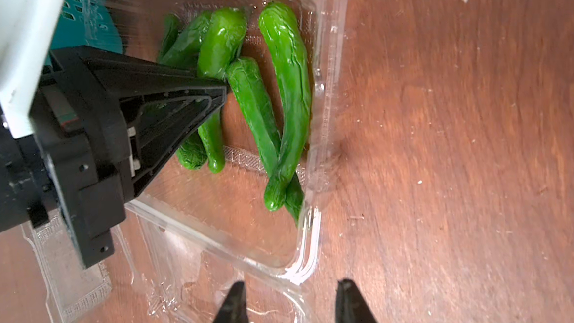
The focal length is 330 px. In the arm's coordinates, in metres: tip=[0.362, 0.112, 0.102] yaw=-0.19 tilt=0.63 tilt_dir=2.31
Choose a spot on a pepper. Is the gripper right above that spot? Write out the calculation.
Pepper: at (222, 41)
Where the gripper would land: (390, 204)
Gap right in the picture ~ -0.099 m
Gap up in the picture ~ 0.080 m
Picture right, in the arm's axes = (cos(yaw), sin(yaw)) = (cos(-0.19), sin(-0.19)) = (0.982, -0.189)
Picture up, in the arm's axes = (-sin(yaw), cos(yaw)) = (0.189, 0.982)
Move = gap right * picture right + gap up * picture up = -0.099 * (0.982, -0.189) + 0.080 * (0.189, 0.982) = (-0.082, 0.097) m
New position = tip + move = (0.362, 0.112) + (-0.082, 0.097) = (0.280, 0.209) m
Length of the move = sqrt((-0.082)**2 + 0.097**2) = 0.127 m
Lined up (within 0.02 m)? 0.127 >= 0.02, so no
